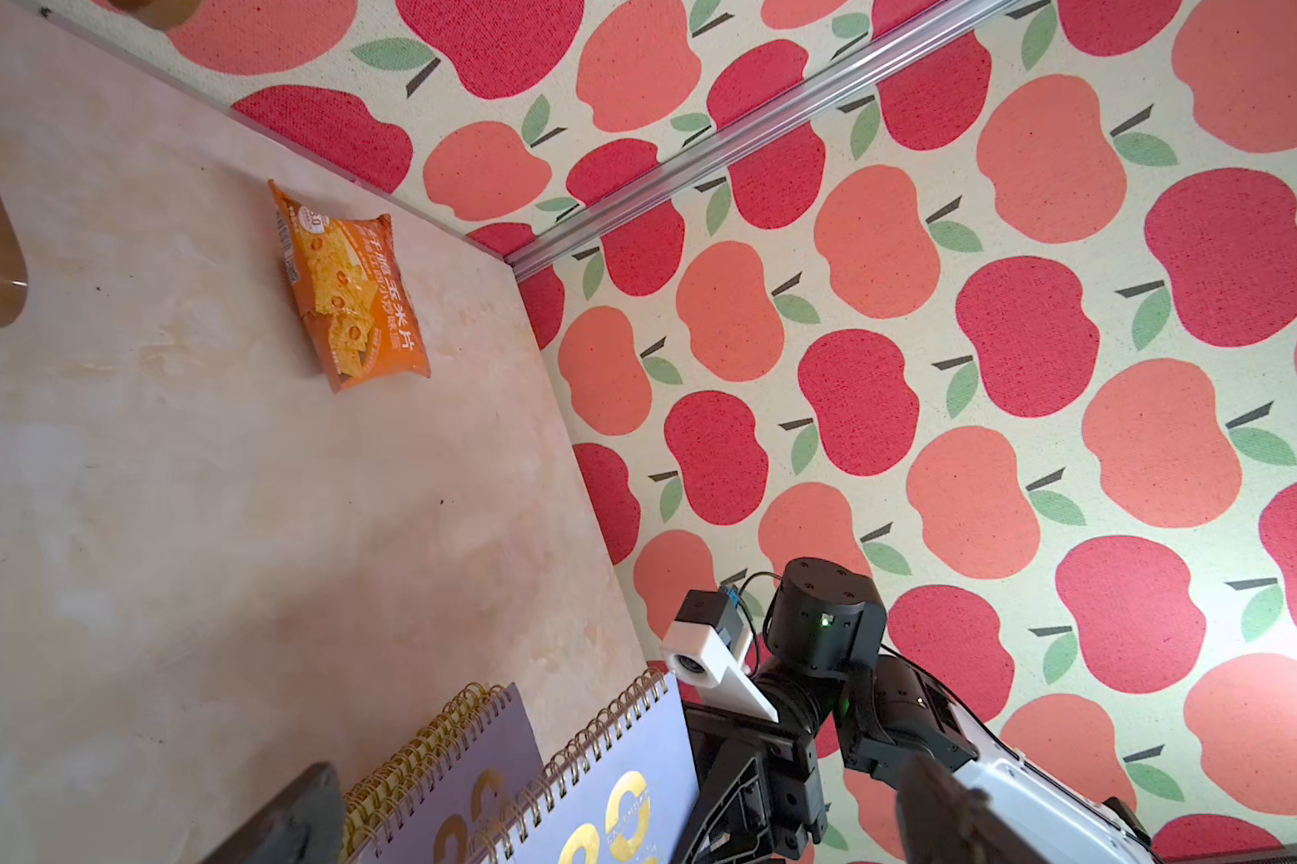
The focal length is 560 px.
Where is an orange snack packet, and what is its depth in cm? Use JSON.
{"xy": [358, 317], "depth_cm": 39.9}
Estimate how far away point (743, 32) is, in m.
0.606
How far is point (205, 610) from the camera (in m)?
0.279
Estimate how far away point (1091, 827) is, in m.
0.404
